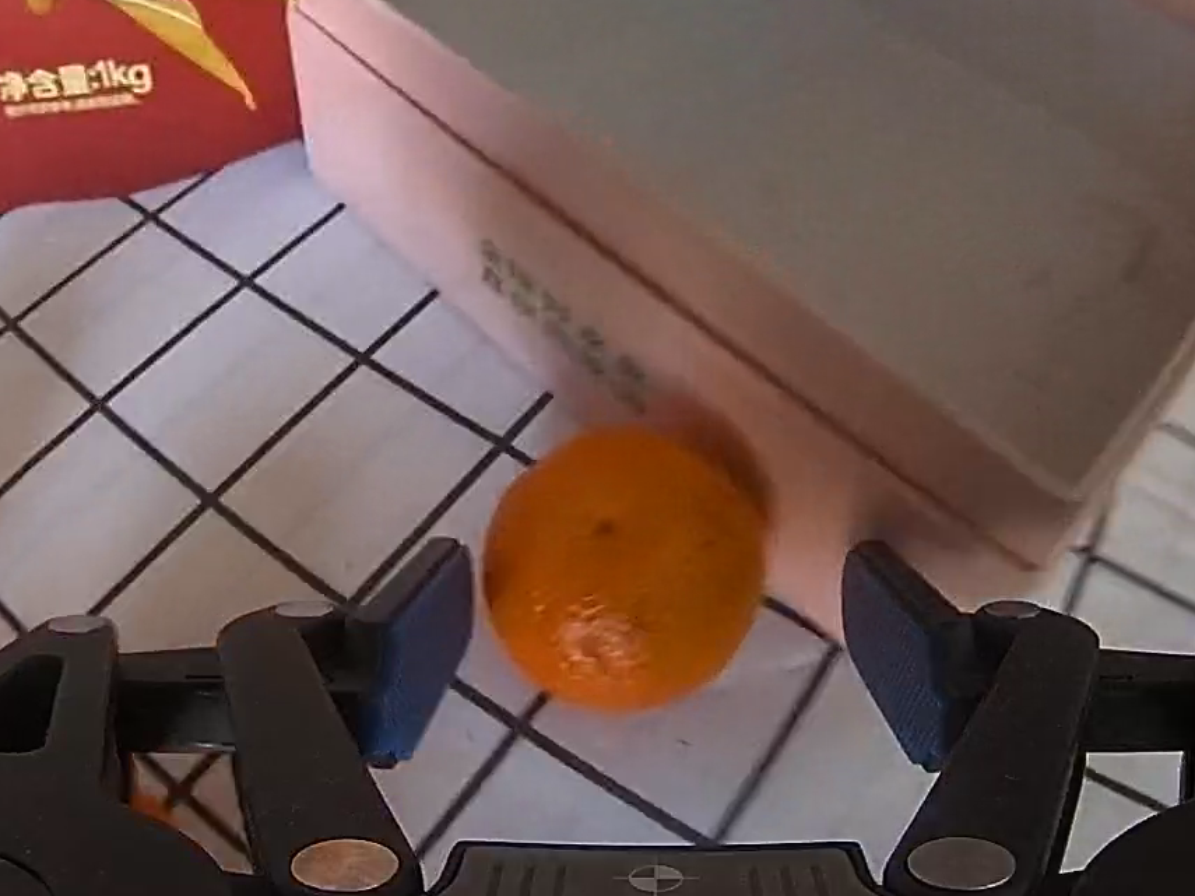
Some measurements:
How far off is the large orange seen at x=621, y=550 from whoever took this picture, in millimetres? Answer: Roughly 157 millimetres from the viewpoint.
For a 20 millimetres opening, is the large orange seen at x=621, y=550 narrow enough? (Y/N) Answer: N
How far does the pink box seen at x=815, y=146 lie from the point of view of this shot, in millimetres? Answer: The pink box seen at x=815, y=146 sits about 288 millimetres away.
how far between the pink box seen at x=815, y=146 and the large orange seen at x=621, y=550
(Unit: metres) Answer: I'd say 0.163 metres.
